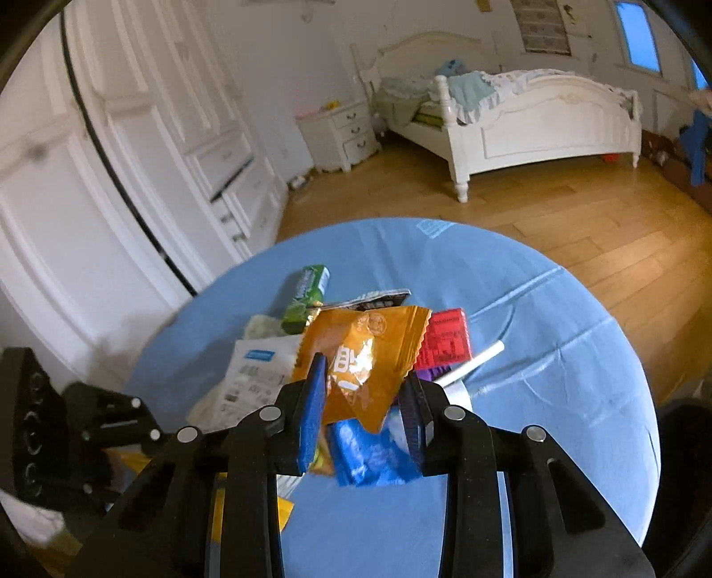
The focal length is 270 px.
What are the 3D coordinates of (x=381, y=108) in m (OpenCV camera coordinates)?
(0.233, -1.883, 2.274)

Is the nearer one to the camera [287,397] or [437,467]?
[437,467]

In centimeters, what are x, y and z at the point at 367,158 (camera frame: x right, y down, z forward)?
(9.1, -132.9, 239.2)

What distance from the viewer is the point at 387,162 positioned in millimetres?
2166

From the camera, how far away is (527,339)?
0.172 meters

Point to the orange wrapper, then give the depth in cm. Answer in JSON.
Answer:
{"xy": [361, 356], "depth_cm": 11.2}

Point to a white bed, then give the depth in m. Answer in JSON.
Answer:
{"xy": [534, 125], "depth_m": 1.075}

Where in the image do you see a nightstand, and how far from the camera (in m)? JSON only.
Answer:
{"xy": [343, 134], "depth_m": 2.126}

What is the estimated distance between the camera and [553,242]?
96.7 centimetres

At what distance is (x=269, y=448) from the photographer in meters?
0.067

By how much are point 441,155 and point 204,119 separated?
1.306 metres

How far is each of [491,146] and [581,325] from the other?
1.413 meters

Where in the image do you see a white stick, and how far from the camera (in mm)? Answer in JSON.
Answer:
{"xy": [476, 363], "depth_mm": 162}

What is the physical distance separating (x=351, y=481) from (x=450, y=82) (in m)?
1.470

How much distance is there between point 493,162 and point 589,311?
56.52 inches

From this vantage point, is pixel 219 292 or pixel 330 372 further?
pixel 219 292

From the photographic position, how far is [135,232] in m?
0.536

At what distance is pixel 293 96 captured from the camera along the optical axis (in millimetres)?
2042

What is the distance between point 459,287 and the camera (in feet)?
0.750

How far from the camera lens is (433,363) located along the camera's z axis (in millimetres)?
147

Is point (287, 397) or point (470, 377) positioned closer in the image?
point (287, 397)
